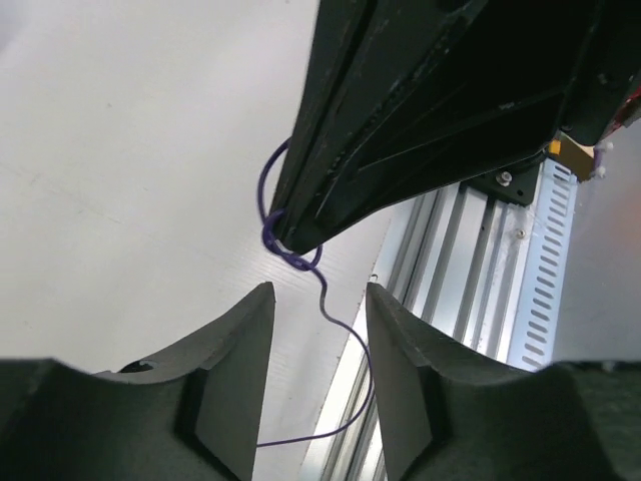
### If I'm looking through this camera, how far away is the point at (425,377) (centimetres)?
6.5 cm.

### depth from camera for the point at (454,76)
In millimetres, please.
85 mm.

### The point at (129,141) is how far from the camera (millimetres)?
321 mm.

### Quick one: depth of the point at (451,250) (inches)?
13.6 in.

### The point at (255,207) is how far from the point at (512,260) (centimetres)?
23.1 cm.

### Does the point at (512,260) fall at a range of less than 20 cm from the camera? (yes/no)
No.

